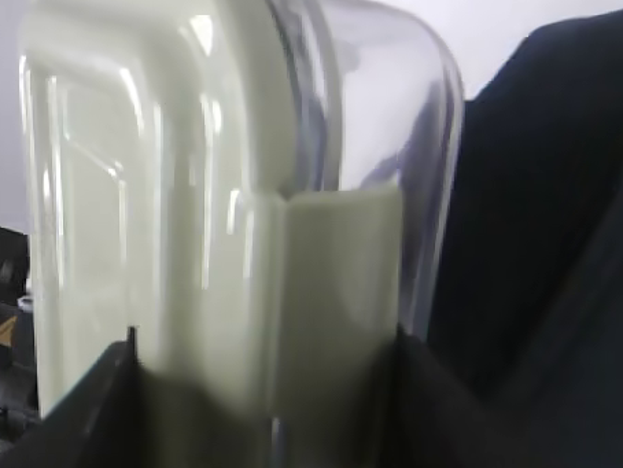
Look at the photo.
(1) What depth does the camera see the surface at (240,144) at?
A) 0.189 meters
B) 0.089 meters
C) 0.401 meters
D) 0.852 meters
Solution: B
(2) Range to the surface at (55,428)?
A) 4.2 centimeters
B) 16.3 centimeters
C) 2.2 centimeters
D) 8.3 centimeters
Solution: D
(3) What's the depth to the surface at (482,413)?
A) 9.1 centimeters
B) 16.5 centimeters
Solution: A
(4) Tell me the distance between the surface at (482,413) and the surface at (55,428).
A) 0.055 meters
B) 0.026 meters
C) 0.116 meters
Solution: A
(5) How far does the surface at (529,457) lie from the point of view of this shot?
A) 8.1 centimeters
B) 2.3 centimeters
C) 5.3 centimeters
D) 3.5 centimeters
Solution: A
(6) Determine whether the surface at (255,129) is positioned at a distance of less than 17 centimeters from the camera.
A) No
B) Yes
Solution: B
